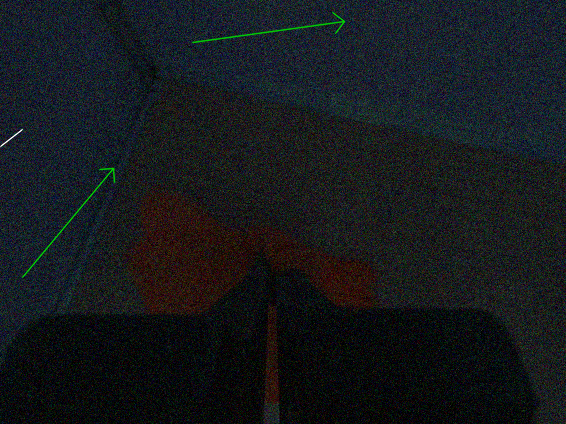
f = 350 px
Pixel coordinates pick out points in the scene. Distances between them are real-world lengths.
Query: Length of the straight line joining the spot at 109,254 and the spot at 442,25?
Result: 572 millimeters.
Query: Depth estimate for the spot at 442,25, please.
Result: 426 millimeters.
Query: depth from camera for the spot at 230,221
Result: 557 millimeters.
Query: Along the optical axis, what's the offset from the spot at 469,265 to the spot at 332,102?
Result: 81 millimeters.
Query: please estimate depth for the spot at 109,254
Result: 546 millimeters.
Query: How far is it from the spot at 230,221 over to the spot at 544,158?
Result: 532 millimeters.
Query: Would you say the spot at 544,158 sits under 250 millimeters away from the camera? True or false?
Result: False.
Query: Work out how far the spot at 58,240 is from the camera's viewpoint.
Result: 545 millimeters.
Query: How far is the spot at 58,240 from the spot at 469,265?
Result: 643 millimeters.
